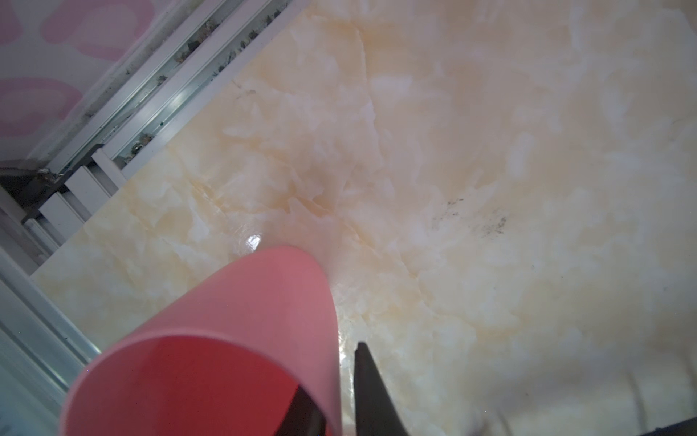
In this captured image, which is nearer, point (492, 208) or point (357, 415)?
point (357, 415)

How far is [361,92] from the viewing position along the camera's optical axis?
5.73 inches

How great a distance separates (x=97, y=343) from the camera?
180mm

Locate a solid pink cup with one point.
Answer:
(241, 339)

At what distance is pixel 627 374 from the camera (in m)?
0.174

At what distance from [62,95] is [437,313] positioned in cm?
31.0

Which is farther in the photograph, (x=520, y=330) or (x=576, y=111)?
(x=520, y=330)

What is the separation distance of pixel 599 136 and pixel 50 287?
0.374 metres

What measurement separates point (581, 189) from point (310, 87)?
0.587 ft

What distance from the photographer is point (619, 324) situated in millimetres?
167

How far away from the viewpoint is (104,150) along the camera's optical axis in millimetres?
176

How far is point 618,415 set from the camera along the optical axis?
0.180 m

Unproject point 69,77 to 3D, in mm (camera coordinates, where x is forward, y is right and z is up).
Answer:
(173, -192, 94)

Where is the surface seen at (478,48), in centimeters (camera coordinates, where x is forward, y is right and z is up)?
(14.0, 8.0, 9.1)

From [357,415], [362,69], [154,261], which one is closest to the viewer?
[357,415]

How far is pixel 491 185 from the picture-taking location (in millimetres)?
153

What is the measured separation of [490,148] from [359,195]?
0.084 metres

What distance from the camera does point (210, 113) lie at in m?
0.150
